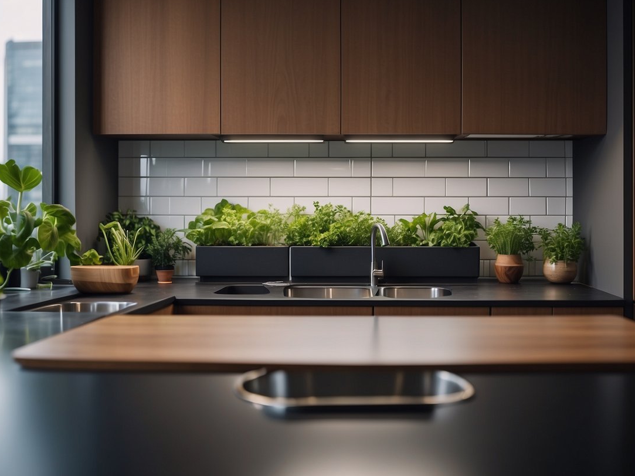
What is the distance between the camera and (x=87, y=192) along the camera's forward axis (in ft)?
9.67

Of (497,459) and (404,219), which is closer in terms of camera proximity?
(497,459)

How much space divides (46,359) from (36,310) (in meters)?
1.12

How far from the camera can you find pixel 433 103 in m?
2.84

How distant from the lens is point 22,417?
87 centimetres

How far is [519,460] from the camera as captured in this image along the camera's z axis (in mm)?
752

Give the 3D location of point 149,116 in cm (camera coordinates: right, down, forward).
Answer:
(-79, -57, 289)

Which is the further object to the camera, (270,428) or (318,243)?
(318,243)

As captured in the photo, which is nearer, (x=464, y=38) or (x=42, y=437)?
(x=42, y=437)

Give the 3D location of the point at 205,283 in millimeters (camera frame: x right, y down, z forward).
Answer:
(-544, 221, 2983)

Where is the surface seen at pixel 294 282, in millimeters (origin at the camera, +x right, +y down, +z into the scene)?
(-110, 215, 2950)

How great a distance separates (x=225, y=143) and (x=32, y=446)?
8.49 ft

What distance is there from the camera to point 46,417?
34.2 inches

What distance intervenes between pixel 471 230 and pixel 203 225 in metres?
1.33

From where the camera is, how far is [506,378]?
1.06 meters

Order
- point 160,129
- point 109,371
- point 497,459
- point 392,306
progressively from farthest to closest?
1. point 160,129
2. point 392,306
3. point 109,371
4. point 497,459

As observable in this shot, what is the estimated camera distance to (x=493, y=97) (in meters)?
2.84

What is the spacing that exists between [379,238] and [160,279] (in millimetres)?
1103

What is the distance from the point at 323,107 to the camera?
9.35 ft

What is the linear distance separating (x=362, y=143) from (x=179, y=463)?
262 centimetres

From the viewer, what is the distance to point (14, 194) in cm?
263

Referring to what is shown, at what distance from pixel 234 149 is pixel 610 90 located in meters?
1.83

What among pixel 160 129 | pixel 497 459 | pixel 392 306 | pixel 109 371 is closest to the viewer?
pixel 497 459
